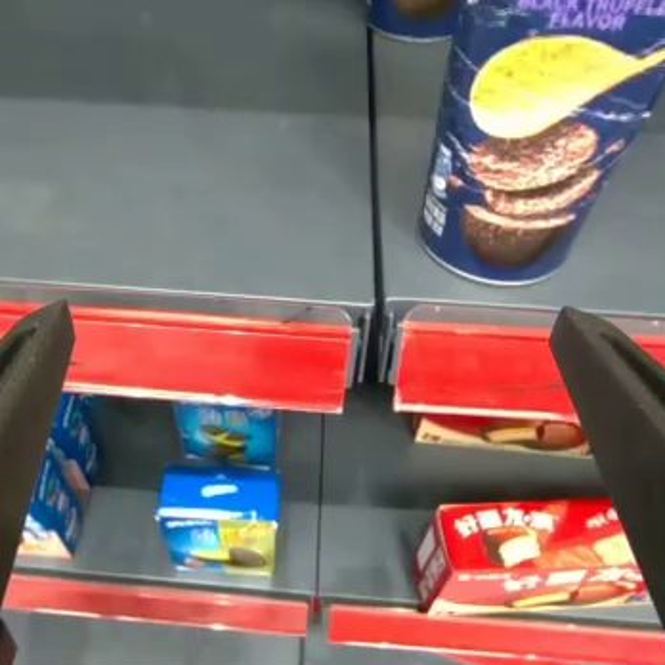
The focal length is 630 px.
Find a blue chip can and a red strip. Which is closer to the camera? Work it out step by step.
Blue chip can: pixel (562, 64), depth ≈ 20.7 cm
Red strip: pixel (553, 641), depth ≈ 58.4 cm
Depths: 20.7 < 58.4
Closer to the camera: blue chip can
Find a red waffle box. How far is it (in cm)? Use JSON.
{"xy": [514, 555], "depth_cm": 50.4}
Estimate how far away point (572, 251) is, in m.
0.291
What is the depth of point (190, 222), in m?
0.300
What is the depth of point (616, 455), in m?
0.101
